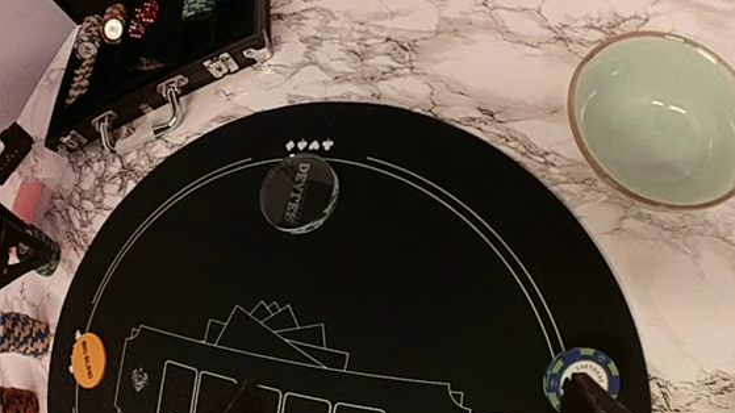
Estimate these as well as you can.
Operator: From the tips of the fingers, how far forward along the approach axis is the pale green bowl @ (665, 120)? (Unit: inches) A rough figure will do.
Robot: 7
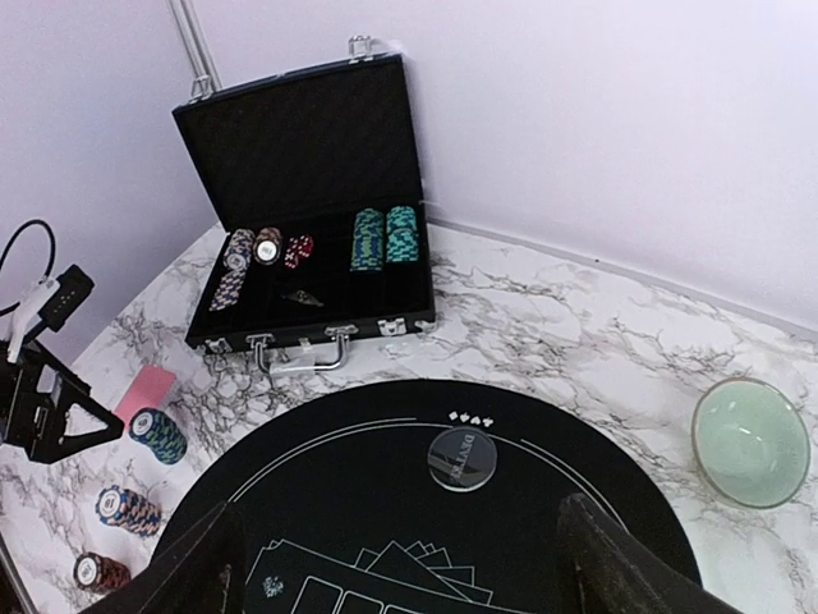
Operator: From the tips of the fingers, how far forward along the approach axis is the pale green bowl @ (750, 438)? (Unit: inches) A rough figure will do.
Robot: 6
